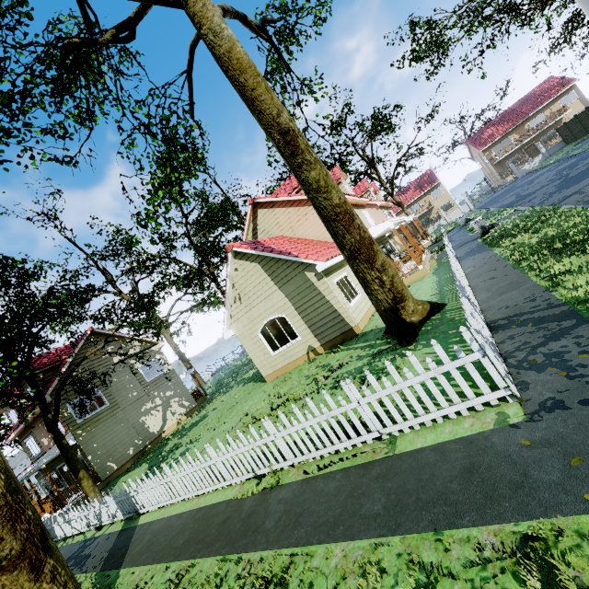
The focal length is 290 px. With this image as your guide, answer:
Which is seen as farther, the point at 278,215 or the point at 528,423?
the point at 278,215

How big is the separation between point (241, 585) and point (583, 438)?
4361 millimetres

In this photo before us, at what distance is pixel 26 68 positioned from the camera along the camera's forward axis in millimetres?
10781

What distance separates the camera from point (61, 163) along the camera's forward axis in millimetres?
10438

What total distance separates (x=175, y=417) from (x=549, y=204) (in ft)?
87.3

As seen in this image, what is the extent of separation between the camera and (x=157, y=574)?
5.32 meters

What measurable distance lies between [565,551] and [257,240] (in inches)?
588

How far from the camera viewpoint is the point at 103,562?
24.1ft

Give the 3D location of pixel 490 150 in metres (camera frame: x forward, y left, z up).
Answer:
(47.72, -31.69, 23.34)

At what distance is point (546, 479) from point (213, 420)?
1512cm

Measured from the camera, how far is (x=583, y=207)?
9.68 meters

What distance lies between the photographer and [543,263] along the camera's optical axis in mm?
7090

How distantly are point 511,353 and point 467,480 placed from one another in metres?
2.44

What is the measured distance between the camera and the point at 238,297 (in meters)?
14.8

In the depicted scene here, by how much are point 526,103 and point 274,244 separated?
56.0 m

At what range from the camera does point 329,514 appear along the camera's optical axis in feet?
13.1

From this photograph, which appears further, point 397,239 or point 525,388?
point 397,239

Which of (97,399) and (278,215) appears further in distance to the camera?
(97,399)

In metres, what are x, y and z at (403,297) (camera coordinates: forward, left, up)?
(8.51, -3.15, -0.09)

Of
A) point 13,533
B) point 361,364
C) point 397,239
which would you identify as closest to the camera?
point 13,533

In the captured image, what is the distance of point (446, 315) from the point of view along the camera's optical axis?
8117 mm

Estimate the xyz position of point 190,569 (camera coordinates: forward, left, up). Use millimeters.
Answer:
(4824, 1696, -4500)

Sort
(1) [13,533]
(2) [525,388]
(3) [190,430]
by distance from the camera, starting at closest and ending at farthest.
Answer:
(2) [525,388] → (1) [13,533] → (3) [190,430]
